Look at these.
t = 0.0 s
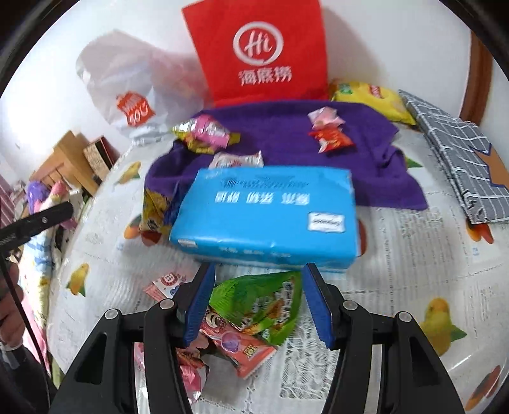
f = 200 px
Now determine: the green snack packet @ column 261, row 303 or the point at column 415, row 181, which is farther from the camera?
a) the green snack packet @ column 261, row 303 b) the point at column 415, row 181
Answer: b) the point at column 415, row 181
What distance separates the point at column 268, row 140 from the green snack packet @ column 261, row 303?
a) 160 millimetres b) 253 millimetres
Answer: b) 253 millimetres
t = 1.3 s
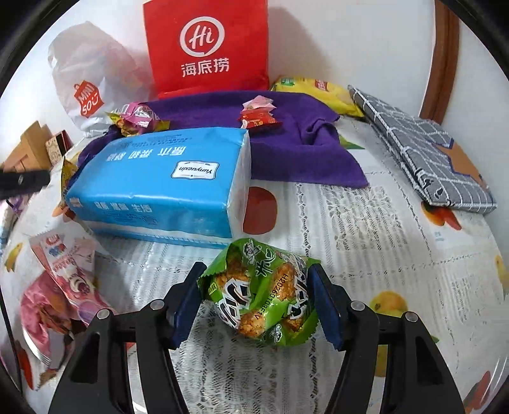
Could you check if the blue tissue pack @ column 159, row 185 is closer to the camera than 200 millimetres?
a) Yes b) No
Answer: a) Yes
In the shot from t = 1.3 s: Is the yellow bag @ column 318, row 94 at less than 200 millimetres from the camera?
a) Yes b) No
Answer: b) No
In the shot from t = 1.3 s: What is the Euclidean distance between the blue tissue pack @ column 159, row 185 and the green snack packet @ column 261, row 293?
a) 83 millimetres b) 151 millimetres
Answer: a) 83 millimetres
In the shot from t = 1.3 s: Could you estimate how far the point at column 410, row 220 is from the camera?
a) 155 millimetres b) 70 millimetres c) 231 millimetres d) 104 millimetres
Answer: a) 155 millimetres
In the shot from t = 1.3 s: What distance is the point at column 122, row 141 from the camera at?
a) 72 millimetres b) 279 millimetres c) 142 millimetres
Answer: c) 142 millimetres
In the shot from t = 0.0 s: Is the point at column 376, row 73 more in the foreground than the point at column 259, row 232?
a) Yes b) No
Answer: b) No
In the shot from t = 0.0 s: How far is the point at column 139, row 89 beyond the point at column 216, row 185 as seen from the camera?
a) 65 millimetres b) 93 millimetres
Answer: b) 93 millimetres
